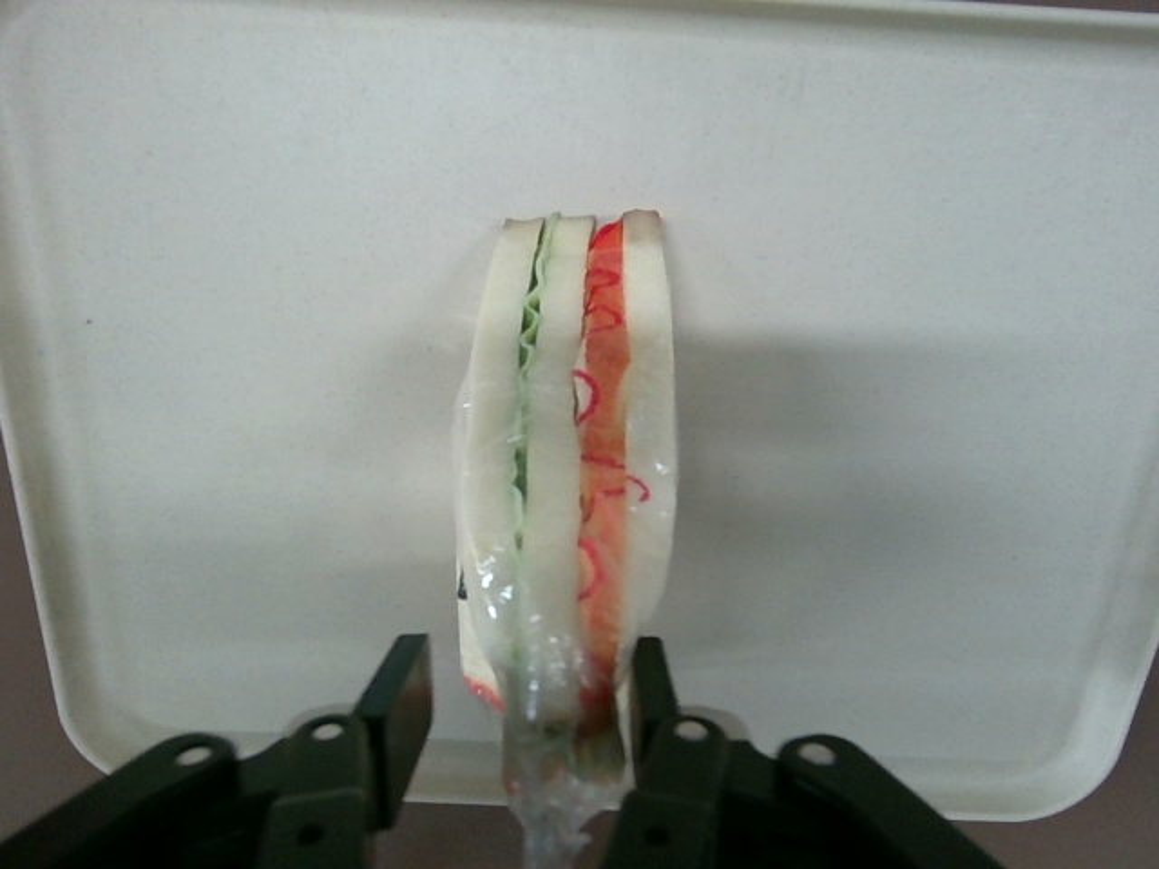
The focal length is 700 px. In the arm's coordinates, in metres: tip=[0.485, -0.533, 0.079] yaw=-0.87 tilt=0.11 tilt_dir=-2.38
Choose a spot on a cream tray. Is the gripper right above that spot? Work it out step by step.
Cream tray: pixel (906, 361)
Where the gripper would land: (532, 668)
Gap right in the image ≈ 0.114 m
Gap up in the image ≈ 0.058 m
Image right, in the arm's axes = (cos(yaw), sin(yaw)) = (cos(-0.87), sin(-0.87)) = (0.645, -0.764)
Image up, in the arm's axes = (-sin(yaw), cos(yaw)) = (0.764, 0.645)
Move = gap right * image right + gap up * image up = 0.114 * (0.645, -0.764) + 0.058 * (0.764, 0.645) = (0.118, -0.050) m
New position = tip + move = (0.485, -0.533) + (0.118, -0.050) = (0.603, -0.583) m
Distance to move = sqrt(0.118^2 + (-0.050)^2) = 0.128 m
Lined up (within 0.02 m)? 0.128 >= 0.02, so no
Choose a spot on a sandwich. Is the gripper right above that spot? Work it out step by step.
Sandwich: pixel (571, 489)
Where the gripper would land: (532, 668)
Gap right in the image ≈ 0.010 m
Gap up in the image ≈ 0.047 m
Image right, in the arm's axes = (cos(yaw), sin(yaw)) = (cos(-0.87), sin(-0.87)) = (0.645, -0.764)
Image up, in the arm's axes = (-sin(yaw), cos(yaw)) = (0.764, 0.645)
Move = gap right * image right + gap up * image up = 0.010 * (0.645, -0.764) + 0.047 * (0.764, 0.645) = (0.042, 0.023) m
New position = tip + move = (0.485, -0.533) + (0.042, 0.023) = (0.527, -0.510) m
Distance to move = sqrt(0.042^2 + 0.023^2) = 0.048 m
Lined up (within 0.02 m)? 0.048 >= 0.02, so no
